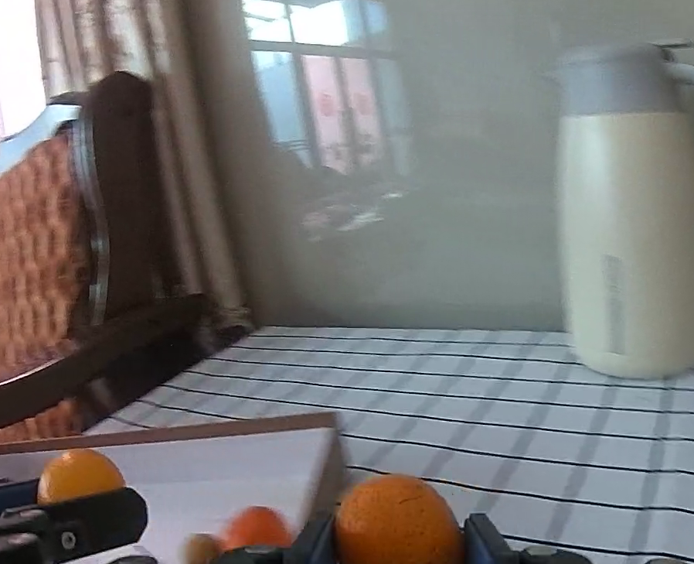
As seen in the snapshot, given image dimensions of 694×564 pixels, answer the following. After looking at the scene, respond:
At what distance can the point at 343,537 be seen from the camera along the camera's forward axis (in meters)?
0.12

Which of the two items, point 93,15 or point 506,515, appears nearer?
point 506,515

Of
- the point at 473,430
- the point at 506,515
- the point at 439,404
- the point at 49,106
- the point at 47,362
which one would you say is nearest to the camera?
the point at 506,515

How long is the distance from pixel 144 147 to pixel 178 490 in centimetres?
54.4

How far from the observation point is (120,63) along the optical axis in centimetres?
79.9

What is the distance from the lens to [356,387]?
1.747 feet

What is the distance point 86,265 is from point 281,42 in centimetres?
38.8

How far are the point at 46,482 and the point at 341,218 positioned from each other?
23.17 inches

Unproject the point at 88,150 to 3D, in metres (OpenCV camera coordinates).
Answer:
(-0.347, -0.188, 0.712)

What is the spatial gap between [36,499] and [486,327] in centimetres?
55.0

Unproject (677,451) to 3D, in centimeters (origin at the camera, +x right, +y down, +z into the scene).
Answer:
(21.7, 10.5, 32.2)

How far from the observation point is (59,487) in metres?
0.17

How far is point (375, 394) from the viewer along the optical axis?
509 mm

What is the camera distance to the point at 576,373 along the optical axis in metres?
0.47

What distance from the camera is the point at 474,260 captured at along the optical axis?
25.26 inches

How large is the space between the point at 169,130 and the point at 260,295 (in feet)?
0.92

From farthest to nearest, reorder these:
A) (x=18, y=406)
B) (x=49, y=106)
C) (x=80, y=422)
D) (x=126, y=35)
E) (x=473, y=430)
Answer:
(x=49, y=106), (x=126, y=35), (x=80, y=422), (x=18, y=406), (x=473, y=430)

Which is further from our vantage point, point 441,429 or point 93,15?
point 93,15

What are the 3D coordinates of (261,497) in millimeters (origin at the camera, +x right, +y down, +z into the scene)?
(-60, 144, 369)

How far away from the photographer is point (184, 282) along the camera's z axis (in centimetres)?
83.0

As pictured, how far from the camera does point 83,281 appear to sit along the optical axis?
0.73m

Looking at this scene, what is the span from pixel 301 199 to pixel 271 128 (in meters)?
0.11

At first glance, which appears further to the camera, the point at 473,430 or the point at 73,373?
the point at 73,373
